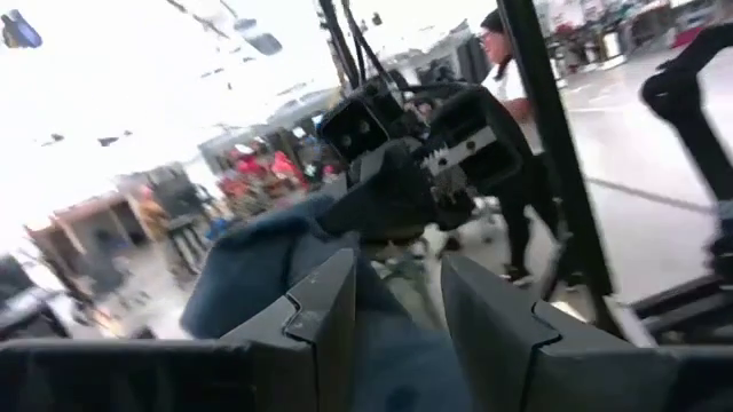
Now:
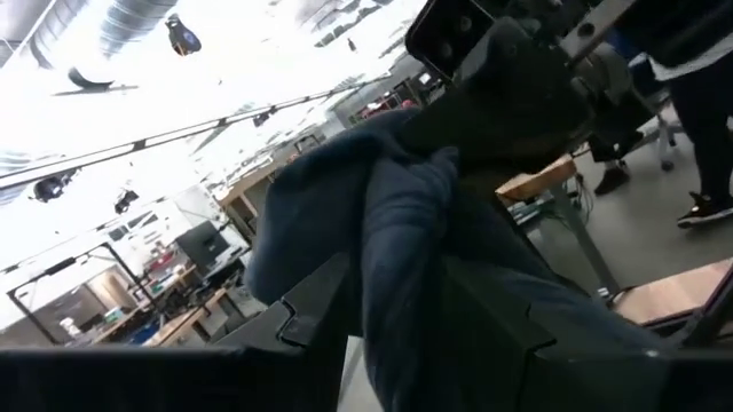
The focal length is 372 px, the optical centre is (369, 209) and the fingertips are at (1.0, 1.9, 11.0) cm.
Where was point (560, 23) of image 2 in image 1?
[428, 149]
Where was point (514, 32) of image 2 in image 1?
[400, 152]
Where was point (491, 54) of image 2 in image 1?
[385, 164]
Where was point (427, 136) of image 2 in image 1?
[339, 221]
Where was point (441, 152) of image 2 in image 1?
[348, 234]
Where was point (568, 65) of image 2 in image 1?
[430, 180]
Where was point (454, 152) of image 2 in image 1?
[356, 235]
